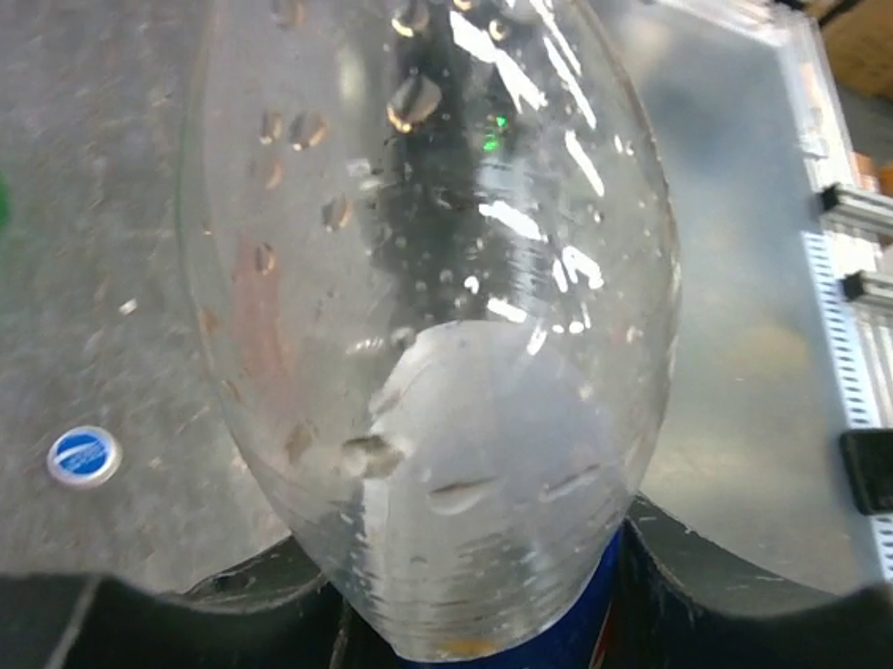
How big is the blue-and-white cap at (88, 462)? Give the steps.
Actual span ≈ 3.2 cm
Opposite edges: (61, 435), (105, 479)
Span in the image = √((105 − 61)² + (479 − 435)²) = 62 px
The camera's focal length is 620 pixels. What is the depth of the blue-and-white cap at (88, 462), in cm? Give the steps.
Depth = focal length × actual span / span in the image = 620 × 3.2 / 62 = 32.0 cm
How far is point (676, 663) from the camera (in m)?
0.06
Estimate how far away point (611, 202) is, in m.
0.08
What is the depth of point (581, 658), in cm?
9.5
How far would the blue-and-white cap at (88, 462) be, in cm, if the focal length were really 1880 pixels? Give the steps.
Depth = focal length × actual span / span in the image = 1880 × 3.2 / 62 = 97.0 cm
